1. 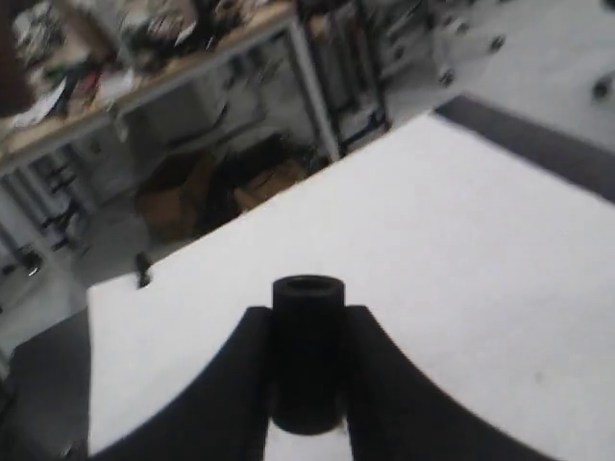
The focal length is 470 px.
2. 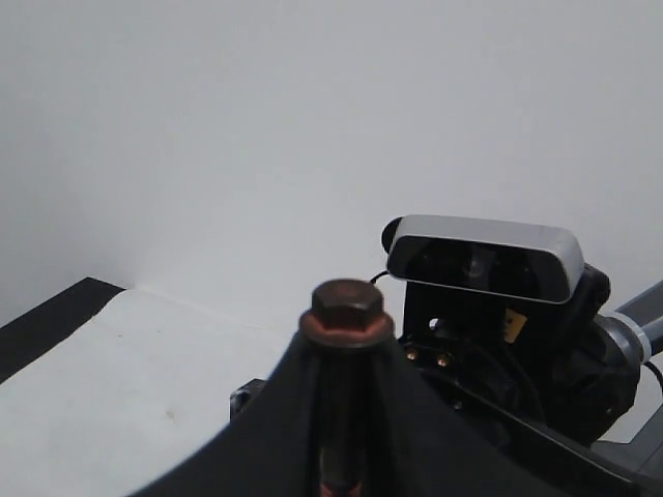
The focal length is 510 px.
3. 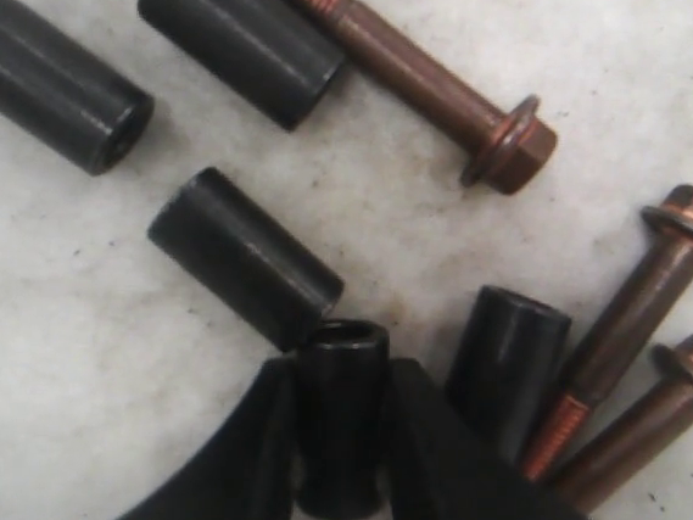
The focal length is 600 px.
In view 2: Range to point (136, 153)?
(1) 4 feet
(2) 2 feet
2
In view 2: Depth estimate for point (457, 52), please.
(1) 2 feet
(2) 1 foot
1
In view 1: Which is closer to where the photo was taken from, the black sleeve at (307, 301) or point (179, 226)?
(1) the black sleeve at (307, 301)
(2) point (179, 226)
1
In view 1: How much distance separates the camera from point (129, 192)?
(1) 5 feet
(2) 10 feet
2
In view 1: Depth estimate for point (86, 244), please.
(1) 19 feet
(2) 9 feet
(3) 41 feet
2
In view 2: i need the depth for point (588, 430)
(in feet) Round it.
1 foot
